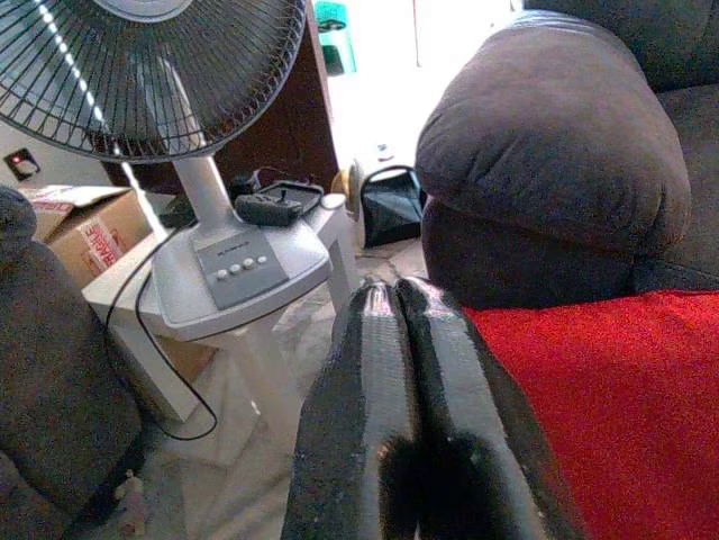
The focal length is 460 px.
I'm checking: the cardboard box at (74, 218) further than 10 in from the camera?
yes
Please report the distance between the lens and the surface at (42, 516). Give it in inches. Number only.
24.7
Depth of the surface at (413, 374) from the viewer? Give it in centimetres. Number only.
6.7
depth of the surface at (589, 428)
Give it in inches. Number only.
14.5
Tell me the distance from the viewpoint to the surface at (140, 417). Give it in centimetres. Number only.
86.3
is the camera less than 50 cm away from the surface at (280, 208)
no
